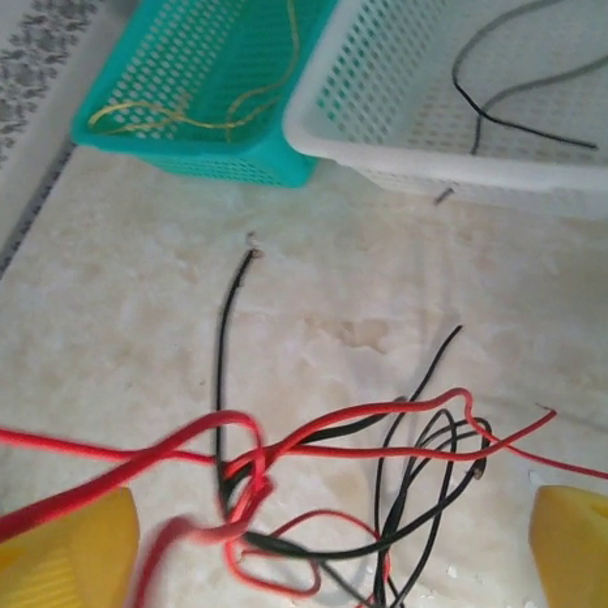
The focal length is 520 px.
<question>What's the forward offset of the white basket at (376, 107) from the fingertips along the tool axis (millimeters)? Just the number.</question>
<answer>400</answer>
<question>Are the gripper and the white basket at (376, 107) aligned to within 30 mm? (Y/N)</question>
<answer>N</answer>
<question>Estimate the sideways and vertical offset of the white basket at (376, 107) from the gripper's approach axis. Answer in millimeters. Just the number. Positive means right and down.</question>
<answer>(39, -45)</answer>
